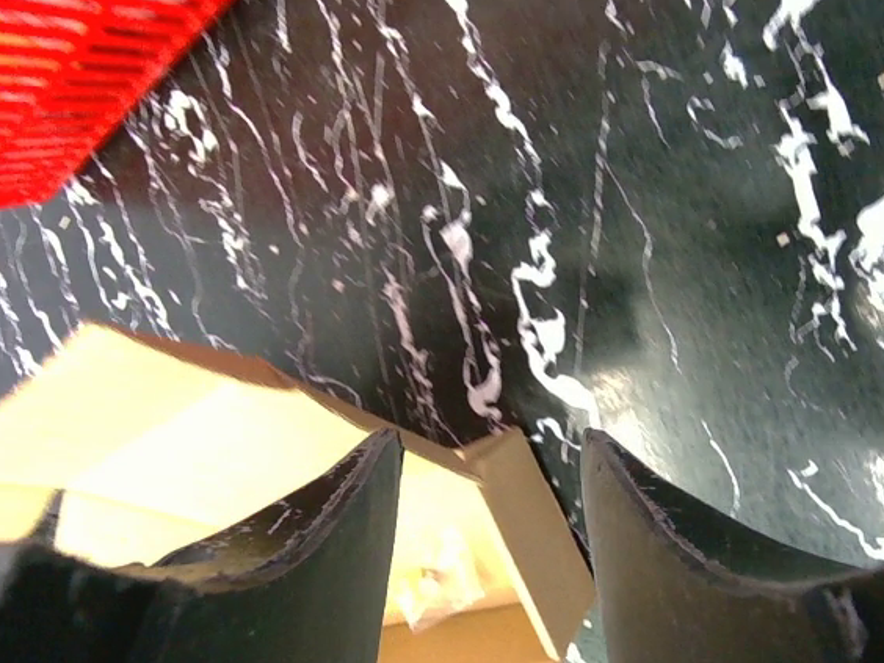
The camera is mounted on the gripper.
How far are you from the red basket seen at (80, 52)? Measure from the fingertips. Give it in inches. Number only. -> 11.5
